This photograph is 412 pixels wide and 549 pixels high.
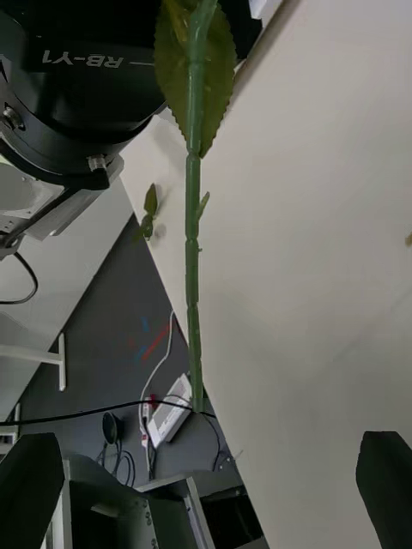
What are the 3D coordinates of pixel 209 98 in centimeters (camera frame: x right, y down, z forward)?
(0.3, -5.8, 11.0)

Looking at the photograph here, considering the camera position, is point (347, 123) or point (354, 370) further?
point (347, 123)

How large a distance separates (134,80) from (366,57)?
0.339 metres

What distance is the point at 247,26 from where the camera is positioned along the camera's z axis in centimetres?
14.8

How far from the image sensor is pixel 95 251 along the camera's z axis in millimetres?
2785

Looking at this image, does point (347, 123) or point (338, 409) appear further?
point (347, 123)

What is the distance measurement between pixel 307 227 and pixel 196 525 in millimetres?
505

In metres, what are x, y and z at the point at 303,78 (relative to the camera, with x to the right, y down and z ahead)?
(0.132, -0.257, 0.434)

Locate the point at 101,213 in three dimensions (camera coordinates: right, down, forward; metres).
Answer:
(-0.775, -0.486, 2.616)

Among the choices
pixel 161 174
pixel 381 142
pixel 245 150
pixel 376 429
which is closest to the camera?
pixel 376 429

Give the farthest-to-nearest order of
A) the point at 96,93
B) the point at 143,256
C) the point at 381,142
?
the point at 143,256 > the point at 381,142 > the point at 96,93

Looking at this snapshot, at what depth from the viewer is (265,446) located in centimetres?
31.2

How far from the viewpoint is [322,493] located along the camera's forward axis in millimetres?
260

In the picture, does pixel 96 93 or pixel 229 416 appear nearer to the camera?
pixel 96 93

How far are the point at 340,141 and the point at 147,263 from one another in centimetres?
199.4

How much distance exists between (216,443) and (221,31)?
139.6 centimetres

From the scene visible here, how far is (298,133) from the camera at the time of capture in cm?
41.0

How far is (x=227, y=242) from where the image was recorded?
1.485 ft

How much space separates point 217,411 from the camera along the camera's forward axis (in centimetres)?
37.2

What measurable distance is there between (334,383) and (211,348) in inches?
6.43

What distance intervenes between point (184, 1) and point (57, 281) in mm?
2964

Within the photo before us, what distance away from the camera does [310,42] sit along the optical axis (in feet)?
1.466

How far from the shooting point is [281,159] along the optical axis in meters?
0.419
